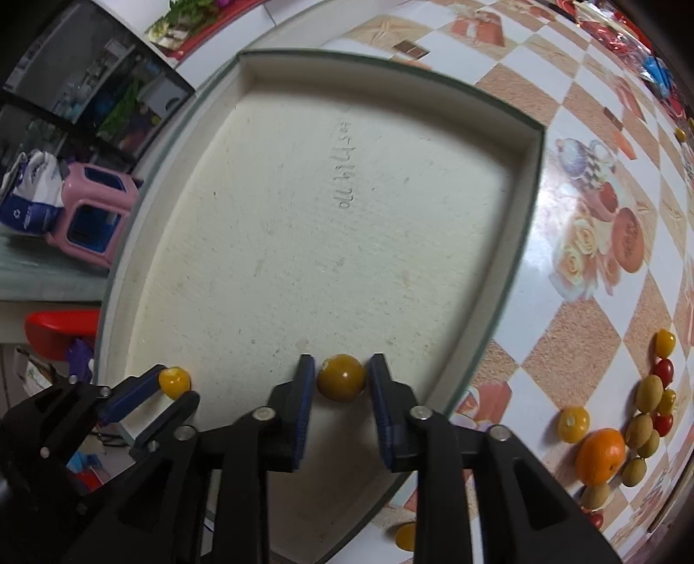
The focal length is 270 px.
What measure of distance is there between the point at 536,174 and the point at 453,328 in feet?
0.295

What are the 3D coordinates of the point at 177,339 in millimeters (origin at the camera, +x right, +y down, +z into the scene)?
(-109, 29, 153)

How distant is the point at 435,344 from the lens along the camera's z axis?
0.125 metres

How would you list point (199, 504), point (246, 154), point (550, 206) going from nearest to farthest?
1. point (199, 504)
2. point (550, 206)
3. point (246, 154)

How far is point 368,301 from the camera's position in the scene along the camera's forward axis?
13.1 cm

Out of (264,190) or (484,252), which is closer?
(484,252)

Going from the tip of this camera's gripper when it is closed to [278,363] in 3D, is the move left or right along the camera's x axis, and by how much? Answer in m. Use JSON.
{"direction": "left", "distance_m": 0.034}

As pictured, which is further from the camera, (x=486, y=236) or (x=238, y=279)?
(x=238, y=279)

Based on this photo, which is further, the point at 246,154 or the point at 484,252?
the point at 246,154

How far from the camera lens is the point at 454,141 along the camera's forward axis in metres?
0.127

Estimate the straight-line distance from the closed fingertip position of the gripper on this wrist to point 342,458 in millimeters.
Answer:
54

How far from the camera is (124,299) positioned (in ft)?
0.489

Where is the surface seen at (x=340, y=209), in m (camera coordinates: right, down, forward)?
(0.000, -0.046, 0.136)

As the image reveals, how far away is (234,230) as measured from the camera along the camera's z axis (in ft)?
0.484

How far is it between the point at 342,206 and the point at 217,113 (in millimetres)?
127

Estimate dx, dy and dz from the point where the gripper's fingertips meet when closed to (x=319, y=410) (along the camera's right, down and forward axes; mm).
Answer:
(-12, 24, 4)

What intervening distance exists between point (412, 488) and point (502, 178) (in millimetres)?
187

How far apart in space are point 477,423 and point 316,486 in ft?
0.330

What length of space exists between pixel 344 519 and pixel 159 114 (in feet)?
5.024

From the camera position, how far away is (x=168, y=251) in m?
0.159

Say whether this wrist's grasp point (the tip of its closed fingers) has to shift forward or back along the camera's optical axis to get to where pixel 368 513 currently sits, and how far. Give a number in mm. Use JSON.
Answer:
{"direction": "back", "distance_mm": 32}

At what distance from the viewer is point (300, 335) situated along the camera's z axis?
0.136 metres

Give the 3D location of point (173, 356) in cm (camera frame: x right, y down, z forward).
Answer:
(-11.3, 4.1, 15.3)

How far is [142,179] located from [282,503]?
1.442 metres

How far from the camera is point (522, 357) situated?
11.7 cm

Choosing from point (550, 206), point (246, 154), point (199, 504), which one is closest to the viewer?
point (199, 504)

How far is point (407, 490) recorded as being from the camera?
0.123 meters
